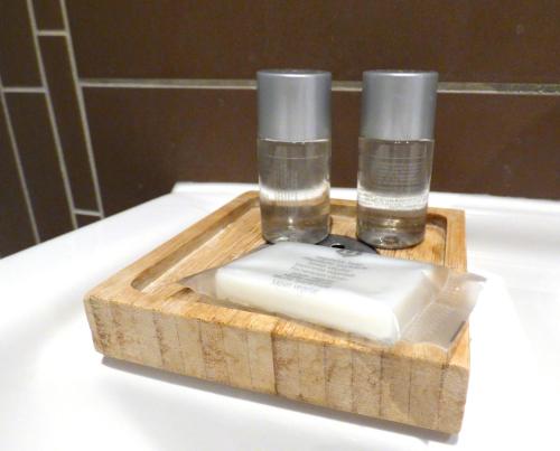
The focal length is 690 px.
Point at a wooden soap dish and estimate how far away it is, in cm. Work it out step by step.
Location: (270, 339)
Edges: (89, 292), (468, 366)
Apparent span = √((468 - 89)² + (366 - 292)²) = 386 px
Physical span ≈ 12.1 cm
Depth = focal length × physical span / apparent span = 690 × 12.1 / 386 = 21.6 cm
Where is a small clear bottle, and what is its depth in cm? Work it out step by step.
Location: (394, 156)
Edges: (390, 247), (401, 73)
Apparent span = √((401 - 390)² + (247 - 73)²) = 174 px
Physical span ≈ 6.6 cm
Depth = focal length × physical span / apparent span = 690 × 6.6 / 174 = 26.2 cm
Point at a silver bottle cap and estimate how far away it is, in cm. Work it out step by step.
Location: (399, 104)
Edges: (362, 113), (436, 95)
Apparent span = √((436 - 362)² + (113 - 95)²) = 76 px
Physical span ≈ 2.7 cm
Depth = focal length × physical span / apparent span = 690 × 2.7 / 76 = 24.5 cm
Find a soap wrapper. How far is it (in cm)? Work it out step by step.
Location: (347, 292)
Edges: (179, 281), (473, 306)
Apparent span = √((473 - 179)² + (306 - 281)²) = 295 px
Physical span ≈ 9.4 cm
Depth = focal length × physical span / apparent span = 690 × 9.4 / 295 = 22.0 cm
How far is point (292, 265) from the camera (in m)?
0.230
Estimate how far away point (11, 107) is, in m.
0.375
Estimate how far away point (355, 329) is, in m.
0.206
